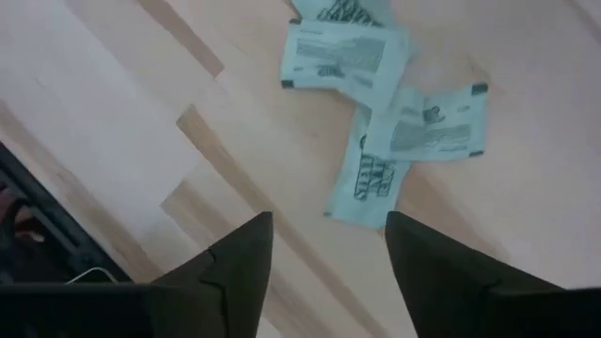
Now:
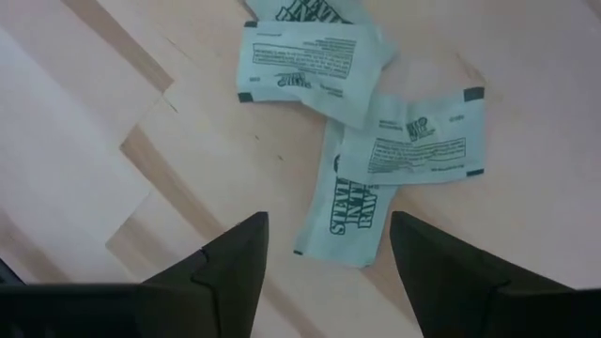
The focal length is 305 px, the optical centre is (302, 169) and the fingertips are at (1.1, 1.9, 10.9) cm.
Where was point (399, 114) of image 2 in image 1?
[417, 102]
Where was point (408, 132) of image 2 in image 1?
[423, 118]
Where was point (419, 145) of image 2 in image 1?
[432, 129]
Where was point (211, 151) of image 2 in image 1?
[256, 129]
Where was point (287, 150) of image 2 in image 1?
[321, 130]
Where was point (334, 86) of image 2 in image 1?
[366, 78]
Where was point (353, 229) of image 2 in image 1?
[373, 196]
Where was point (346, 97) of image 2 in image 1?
[375, 87]
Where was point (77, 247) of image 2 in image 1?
[136, 206]
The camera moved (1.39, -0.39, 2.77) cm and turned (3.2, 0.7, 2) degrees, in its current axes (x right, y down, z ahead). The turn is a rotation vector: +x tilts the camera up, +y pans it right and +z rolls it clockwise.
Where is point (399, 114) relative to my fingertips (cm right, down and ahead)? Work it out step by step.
Same point in image 1: (417, 102)
Lens distortion: small, but there's too little parallax to triangulate reliably
Depth by eye ≈ 11.6 cm
Right of the camera = (x - centre x) · depth / focal length = (399 - 302) · 11.6 / 305 = 3.7 cm
Down from the camera = (y - centre y) · depth / focal length = (114 - 169) · 11.6 / 305 = -2.1 cm
Offset = (right, down, depth) - fingertips = (3.7, -2.1, 11.6) - (1.1, 1.9, 10.9) = (2.6, -4.0, 0.7) cm
Between the fingers? no
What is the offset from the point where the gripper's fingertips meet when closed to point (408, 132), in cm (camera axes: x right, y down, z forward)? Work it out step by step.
Same point in image 1: (423, 118)
Lens distortion: small
With the camera's turn undone = (423, 118) rotated by (-3.2, -0.7, -2) degrees = (416, 132)
Parallax in x = 416 - 408 = 8 px, too small to triangulate
Depth by eye ≈ 11.9 cm
Right of the camera = (x - centre x) · depth / focal length = (408 - 302) · 11.9 / 305 = 4.1 cm
Down from the camera = (y - centre y) · depth / focal length = (132 - 169) · 11.9 / 305 = -1.4 cm
Offset = (right, down, depth) - fingertips = (4.1, -1.4, 11.9) - (1.1, 1.9, 10.9) = (3.0, -3.3, 1.0) cm
Between the fingers? no
